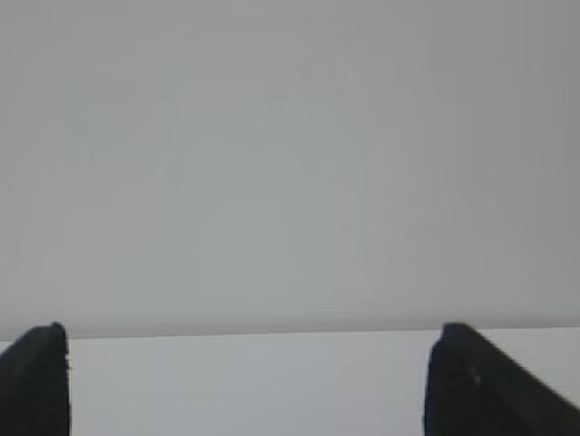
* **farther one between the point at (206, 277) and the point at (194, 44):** the point at (206, 277)
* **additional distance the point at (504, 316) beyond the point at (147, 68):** 14 cm
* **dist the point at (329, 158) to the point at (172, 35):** 17 cm
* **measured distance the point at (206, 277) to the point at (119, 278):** 8 cm
